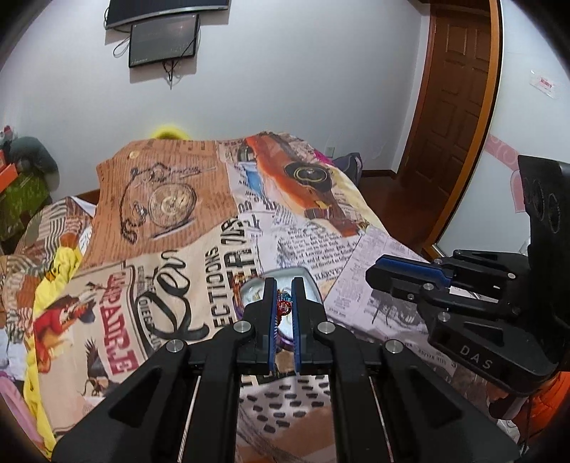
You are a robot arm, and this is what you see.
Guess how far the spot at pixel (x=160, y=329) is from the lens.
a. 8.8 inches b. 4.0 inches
a.
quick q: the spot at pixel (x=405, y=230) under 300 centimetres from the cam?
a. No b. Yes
b.
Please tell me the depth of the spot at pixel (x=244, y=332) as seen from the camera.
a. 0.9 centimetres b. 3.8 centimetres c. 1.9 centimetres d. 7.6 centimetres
d.
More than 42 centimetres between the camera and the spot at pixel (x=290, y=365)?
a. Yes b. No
b.
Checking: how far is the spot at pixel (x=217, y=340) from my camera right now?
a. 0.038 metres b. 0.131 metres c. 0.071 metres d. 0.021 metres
c.
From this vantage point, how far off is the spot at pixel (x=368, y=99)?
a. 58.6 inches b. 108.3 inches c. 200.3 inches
a.
